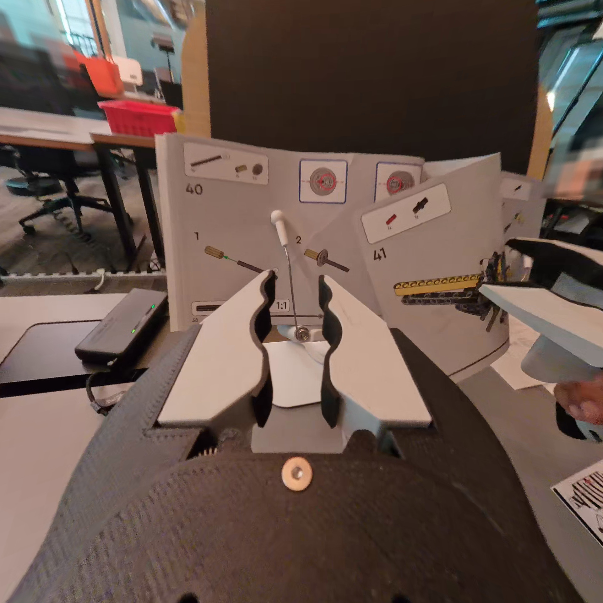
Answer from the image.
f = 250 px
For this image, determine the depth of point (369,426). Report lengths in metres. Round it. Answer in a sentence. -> Along the camera's viewing axis, point (369,426) is 0.06 metres out.
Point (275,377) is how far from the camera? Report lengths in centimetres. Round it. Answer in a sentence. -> From the viewpoint of this photo, point (275,377) is 33 centimetres away.
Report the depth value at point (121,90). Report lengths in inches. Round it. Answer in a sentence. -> The camera is separated from point (121,90) by 109 inches.
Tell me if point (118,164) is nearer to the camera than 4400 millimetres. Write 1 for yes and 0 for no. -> 1
